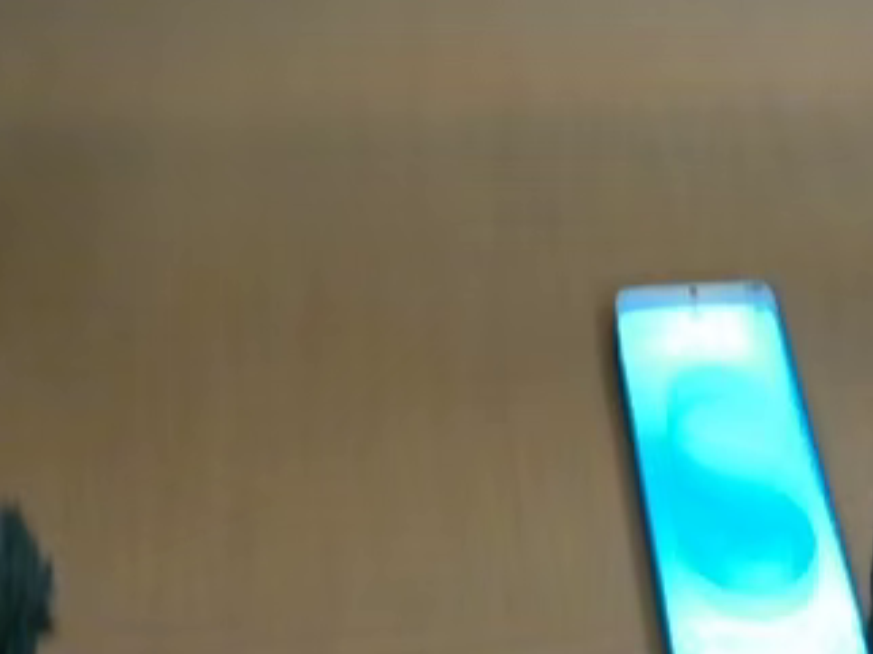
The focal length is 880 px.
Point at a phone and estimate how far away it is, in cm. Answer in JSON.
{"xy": [752, 576], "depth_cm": 33.1}
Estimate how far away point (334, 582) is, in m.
0.33
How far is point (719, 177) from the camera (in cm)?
43.3
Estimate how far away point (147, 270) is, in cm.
39.0
